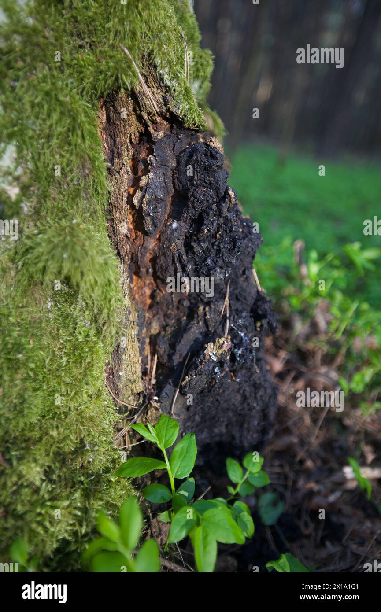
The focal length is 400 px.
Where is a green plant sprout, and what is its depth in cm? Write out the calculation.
Position in the image: (180, 498)
Opposite edges: (135, 425), (241, 543)
Apparent size = sqrt((241 - 135)^2 + (543 - 425)^2) = 159 px
Real size ≈ 12.1 cm
Distance = focal length * real size / apparent size = 400 * 12.1 / 159 = 30.4 cm
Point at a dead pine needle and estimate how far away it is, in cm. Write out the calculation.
Position in the image: (141, 80)
Opposite edges: (120, 43), (158, 114)
Apparent size = sqrt((158 - 120)^2 + (114 - 43)^2) = 81 px
Real size ≈ 6.4 cm
Distance = focal length * real size / apparent size = 400 * 6.4 / 81 = 31.6 cm
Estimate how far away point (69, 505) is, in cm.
30.1
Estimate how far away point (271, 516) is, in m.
0.417
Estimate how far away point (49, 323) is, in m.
0.324
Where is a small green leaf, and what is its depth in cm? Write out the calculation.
Position in the image: (130, 522)
Opposite edges: (130, 497), (130, 549)
Apparent size = 549 - 497 = 52 px
Real size ≈ 3.1 cm
Distance = focal length * real size / apparent size = 400 * 3.1 / 52 = 23.8 cm
